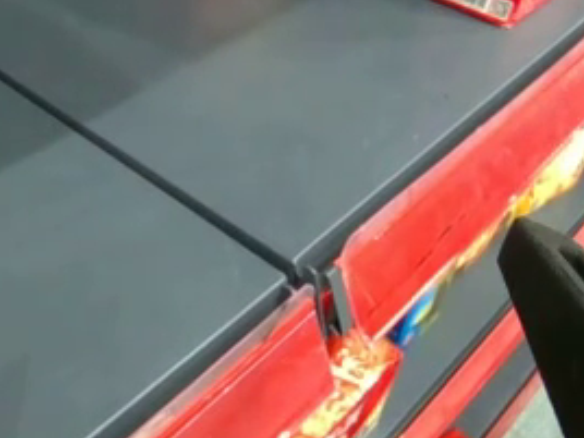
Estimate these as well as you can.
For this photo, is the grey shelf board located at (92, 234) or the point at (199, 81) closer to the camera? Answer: the grey shelf board located at (92, 234)
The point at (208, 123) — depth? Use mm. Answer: ~324 mm
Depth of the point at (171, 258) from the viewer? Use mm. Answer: ~262 mm
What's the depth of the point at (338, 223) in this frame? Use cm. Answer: ~29.6 cm
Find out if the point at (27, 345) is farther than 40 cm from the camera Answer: no
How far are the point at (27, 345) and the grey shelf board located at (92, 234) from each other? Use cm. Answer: ~5.6 cm
